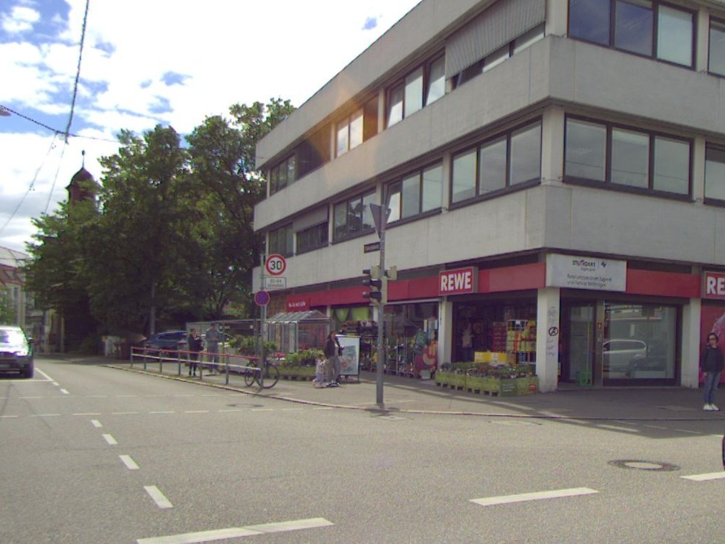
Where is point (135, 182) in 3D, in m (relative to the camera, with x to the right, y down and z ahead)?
(-13.93, -5.26, 44.55)

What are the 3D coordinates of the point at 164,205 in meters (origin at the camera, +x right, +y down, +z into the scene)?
(-11.94, -3.78, 43.54)

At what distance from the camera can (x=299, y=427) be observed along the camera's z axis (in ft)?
35.8

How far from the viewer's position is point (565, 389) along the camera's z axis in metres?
17.7

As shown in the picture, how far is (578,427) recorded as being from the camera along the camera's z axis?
11602mm

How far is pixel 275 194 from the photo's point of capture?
38.8m

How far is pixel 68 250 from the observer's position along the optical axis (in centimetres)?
5290

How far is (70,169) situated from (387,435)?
200ft

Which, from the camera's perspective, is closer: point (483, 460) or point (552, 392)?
point (483, 460)

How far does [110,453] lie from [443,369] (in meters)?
13.1

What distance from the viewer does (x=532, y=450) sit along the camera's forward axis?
918cm

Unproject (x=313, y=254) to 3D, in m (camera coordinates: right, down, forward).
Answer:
(-2.25, -0.73, 32.90)

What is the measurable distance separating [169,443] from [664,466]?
6.18 metres

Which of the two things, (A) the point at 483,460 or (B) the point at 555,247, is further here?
(B) the point at 555,247

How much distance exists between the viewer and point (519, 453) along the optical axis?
879cm

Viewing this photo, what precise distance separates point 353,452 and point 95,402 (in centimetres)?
737

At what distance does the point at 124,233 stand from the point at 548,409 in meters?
34.1

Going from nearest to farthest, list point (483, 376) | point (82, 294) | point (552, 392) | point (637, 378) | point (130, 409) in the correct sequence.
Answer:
point (130, 409)
point (552, 392)
point (483, 376)
point (637, 378)
point (82, 294)

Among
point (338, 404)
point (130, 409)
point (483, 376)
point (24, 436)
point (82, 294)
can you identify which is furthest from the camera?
point (82, 294)

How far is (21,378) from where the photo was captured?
69.4ft

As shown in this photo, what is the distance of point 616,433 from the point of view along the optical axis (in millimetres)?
10858

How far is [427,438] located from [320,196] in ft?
80.8

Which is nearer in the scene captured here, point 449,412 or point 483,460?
point 483,460
